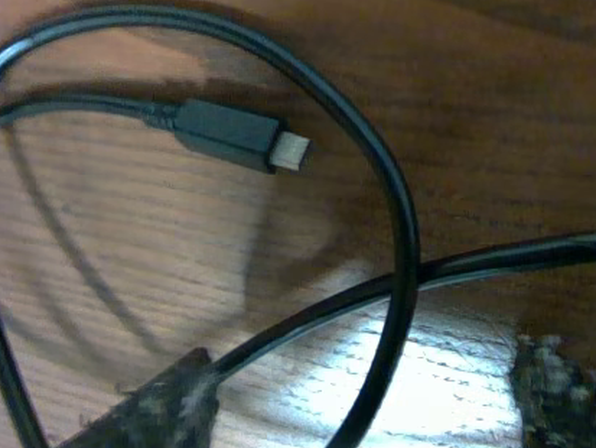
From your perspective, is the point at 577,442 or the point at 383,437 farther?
the point at 383,437

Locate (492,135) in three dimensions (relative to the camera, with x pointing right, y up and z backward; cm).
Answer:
(3.7, 1.7, -8.4)

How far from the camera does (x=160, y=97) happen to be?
106 mm

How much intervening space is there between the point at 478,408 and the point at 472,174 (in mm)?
51

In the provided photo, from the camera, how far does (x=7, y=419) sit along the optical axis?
0.493 ft

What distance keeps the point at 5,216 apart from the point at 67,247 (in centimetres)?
2.0

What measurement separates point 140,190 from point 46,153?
0.026 meters

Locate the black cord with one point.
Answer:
(406, 234)

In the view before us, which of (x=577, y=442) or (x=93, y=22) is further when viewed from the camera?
(x=93, y=22)

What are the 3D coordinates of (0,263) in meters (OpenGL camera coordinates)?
(-0.079, -0.011, -0.135)

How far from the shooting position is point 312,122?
9.6 cm

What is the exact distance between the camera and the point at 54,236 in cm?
12.6

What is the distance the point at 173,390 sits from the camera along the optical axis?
80 millimetres

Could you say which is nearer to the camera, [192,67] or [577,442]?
[577,442]

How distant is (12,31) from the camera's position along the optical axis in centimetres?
11.5

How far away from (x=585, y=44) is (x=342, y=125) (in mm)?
46

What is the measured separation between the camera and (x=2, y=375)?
140 mm

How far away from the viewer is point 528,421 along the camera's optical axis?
0.082 metres
